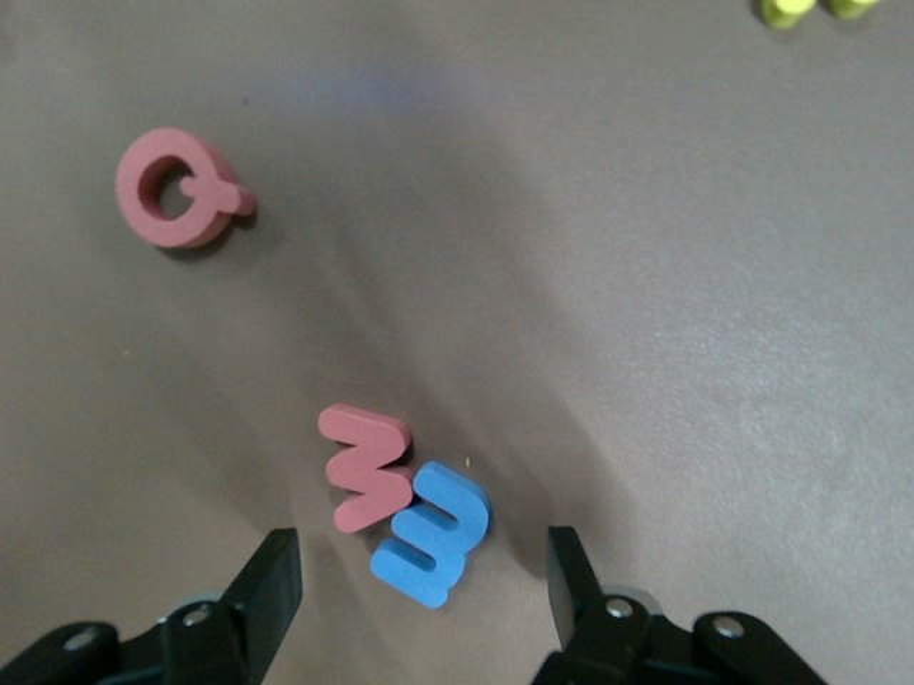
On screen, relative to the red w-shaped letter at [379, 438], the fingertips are lower.
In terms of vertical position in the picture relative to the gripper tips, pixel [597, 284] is further up.
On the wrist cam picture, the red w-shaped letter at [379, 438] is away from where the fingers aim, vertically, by 3.5 cm up.
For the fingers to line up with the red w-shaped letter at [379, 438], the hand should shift 1.2 cm left.
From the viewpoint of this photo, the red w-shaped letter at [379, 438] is 15.3 cm away.
